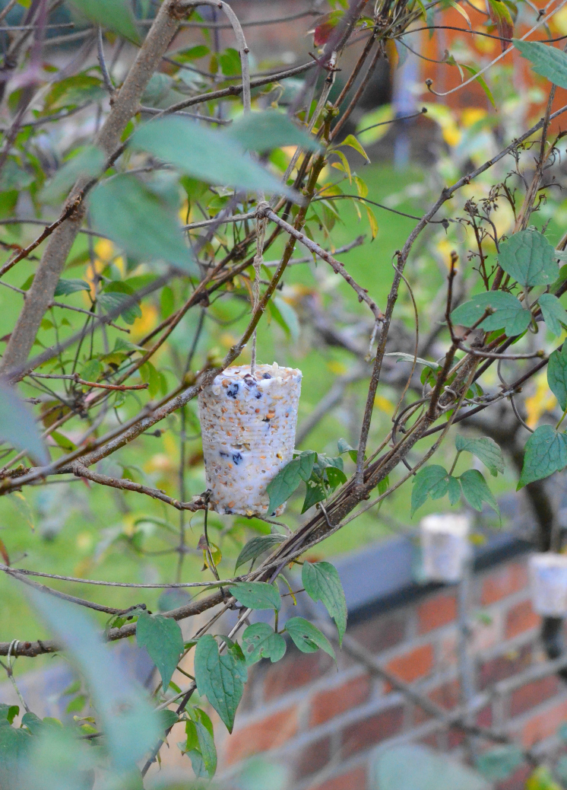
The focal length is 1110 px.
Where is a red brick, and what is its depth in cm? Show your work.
Pixel: (261, 734)
Edges: (226, 754), (296, 716)
Apparent size = sqrt((296 - 226)**2 + (754 - 716)**2) = 80 px
Actual size ~ 16.0 cm
Depth = focal length * actual size / apparent size = 1110 * 16.0 / 80 = 222.0 cm
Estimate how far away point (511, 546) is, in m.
2.935
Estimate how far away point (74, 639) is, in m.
0.688
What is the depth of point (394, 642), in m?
2.573
